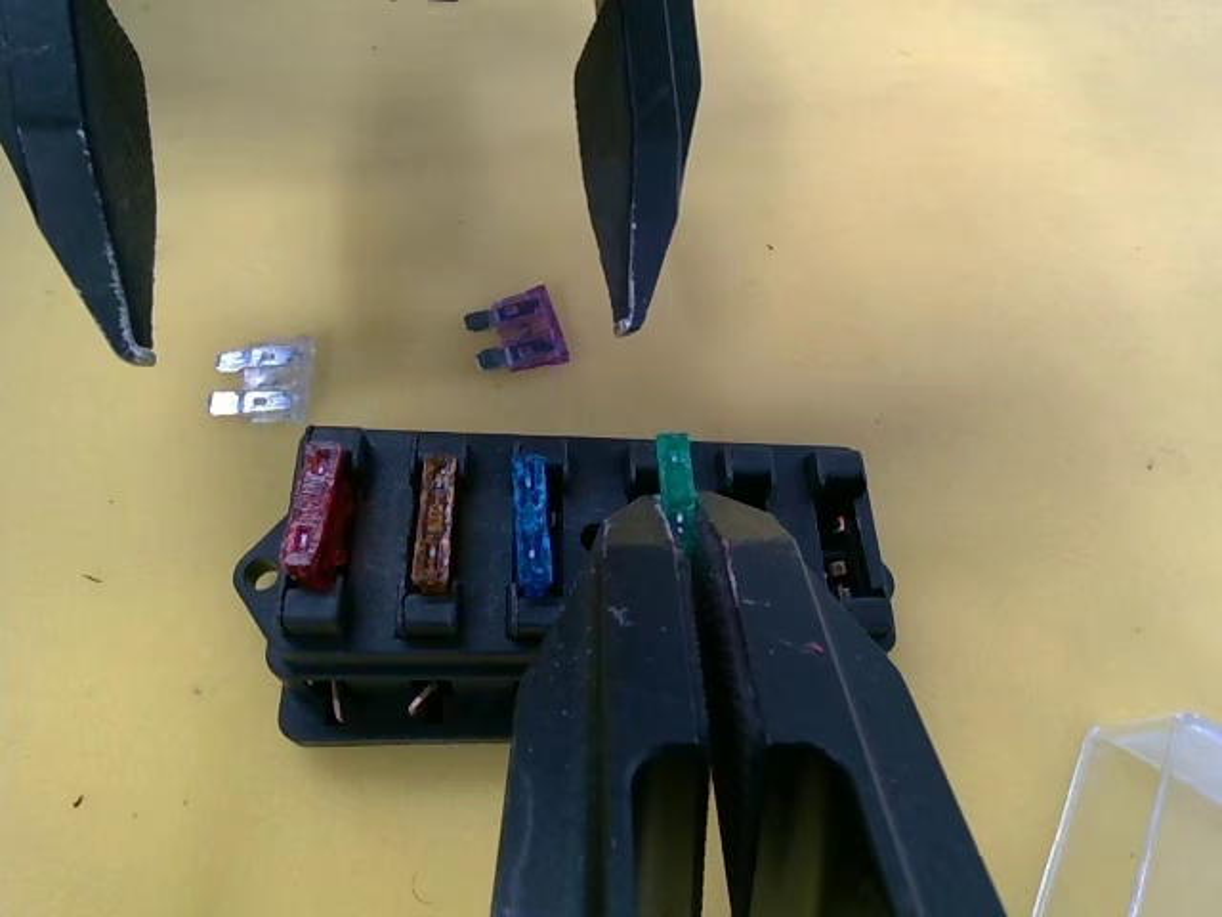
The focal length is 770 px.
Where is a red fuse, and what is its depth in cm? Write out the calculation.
Location: (312, 545)
Edges: (305, 585), (339, 444)
Size in the image = √((339 − 305)² + (585 − 444)²) = 145 px
Real size ≈ 2.1 cm
Distance = focal length × real size ÷ size in the image = 770 × 2.1 ÷ 145 = 11.2 cm
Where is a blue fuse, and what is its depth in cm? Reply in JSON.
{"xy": [531, 539], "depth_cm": 11.3}
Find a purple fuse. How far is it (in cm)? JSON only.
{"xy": [524, 319], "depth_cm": 15.7}
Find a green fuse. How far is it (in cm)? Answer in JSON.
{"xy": [673, 447], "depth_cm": 11.2}
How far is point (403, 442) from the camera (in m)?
0.119
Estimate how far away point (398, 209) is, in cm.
16.9
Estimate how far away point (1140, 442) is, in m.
0.171
